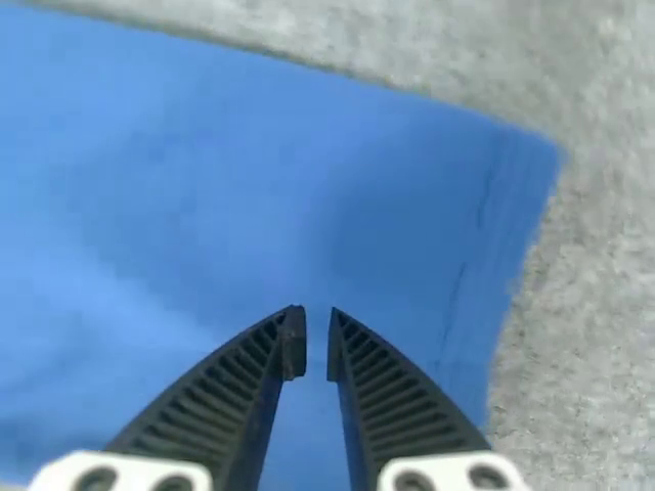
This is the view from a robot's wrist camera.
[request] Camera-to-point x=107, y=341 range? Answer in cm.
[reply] 15.3cm
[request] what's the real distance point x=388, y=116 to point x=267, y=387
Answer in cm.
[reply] 9.2cm
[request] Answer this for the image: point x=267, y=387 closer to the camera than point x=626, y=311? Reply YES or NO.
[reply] YES
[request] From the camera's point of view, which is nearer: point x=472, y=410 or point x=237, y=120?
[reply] Point x=237, y=120
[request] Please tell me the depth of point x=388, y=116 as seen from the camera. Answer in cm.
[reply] 14.9cm
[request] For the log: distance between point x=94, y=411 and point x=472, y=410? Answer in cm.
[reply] 13.3cm
